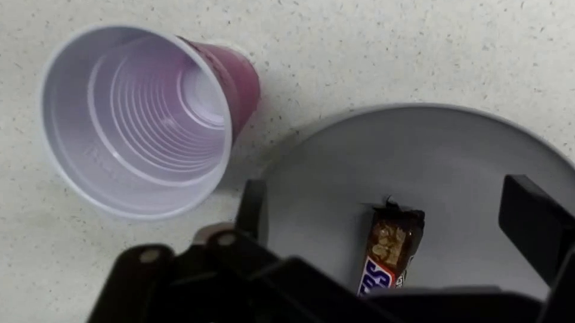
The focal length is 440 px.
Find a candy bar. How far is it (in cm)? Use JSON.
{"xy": [390, 246], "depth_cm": 28.8}
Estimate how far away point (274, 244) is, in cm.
32.6
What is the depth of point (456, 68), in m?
0.277
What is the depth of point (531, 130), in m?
0.280
